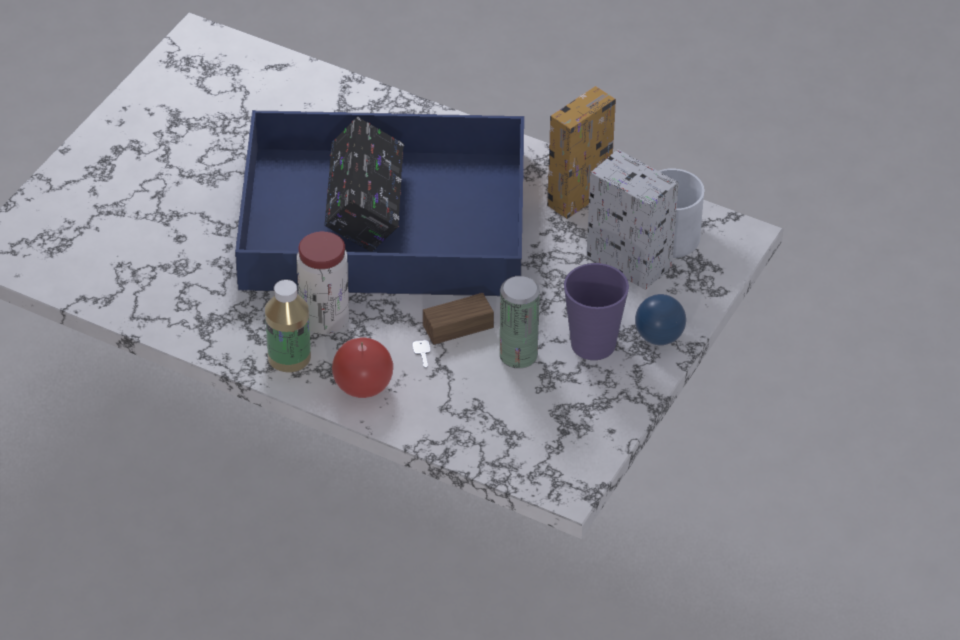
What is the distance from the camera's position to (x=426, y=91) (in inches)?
215.87

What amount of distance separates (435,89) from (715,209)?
141.3 centimetres

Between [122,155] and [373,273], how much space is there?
47.8 cm

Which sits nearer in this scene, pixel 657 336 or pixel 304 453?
pixel 657 336

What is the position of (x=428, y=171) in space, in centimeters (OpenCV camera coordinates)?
(-7.6, -21.9, 421.8)

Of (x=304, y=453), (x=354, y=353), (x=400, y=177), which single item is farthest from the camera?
(x=304, y=453)

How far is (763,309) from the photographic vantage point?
5.077m

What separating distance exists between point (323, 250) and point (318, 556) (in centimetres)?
90.8

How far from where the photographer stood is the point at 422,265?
13.127 feet

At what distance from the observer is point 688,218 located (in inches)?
159.44

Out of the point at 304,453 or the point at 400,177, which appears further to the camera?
the point at 304,453

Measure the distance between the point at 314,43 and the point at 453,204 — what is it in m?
1.487

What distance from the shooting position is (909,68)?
5.543 m

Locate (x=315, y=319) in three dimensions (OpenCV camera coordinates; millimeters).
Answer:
(-228, -1, 3959)

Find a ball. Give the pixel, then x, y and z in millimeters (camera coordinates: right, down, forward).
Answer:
[660, 319], at (247, -1, 3925)

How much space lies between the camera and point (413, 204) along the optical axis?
4.168 m

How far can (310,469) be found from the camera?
4.801 m

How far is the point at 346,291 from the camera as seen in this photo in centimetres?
395.1
